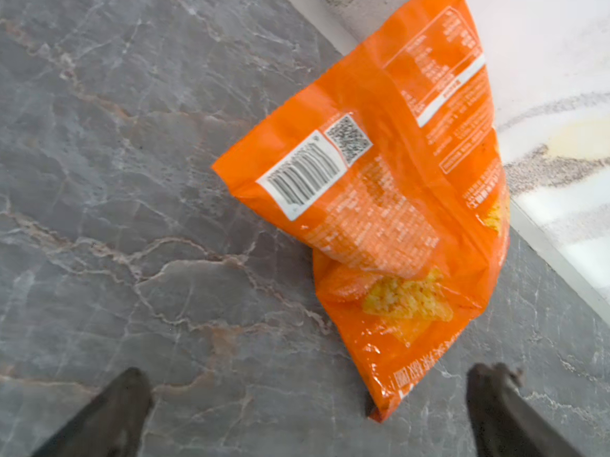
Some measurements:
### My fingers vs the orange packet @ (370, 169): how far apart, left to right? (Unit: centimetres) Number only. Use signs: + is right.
+2.5

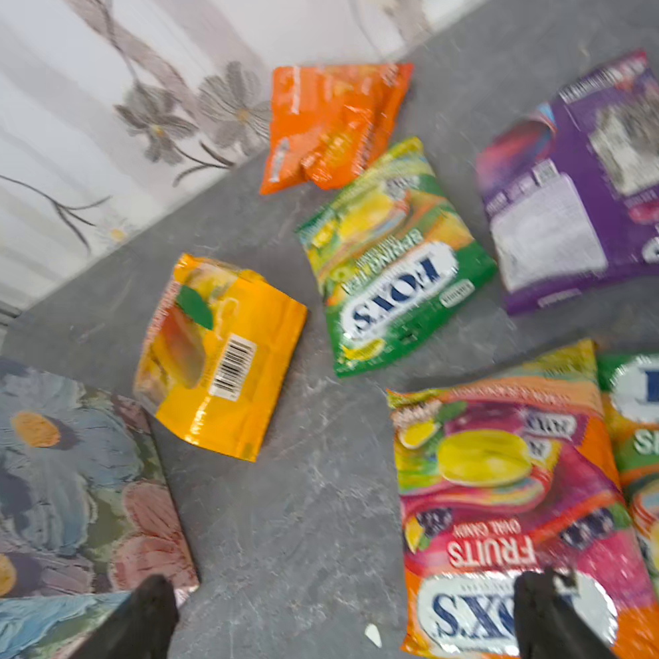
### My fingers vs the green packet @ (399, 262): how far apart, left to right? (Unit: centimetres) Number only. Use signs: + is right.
+4.7

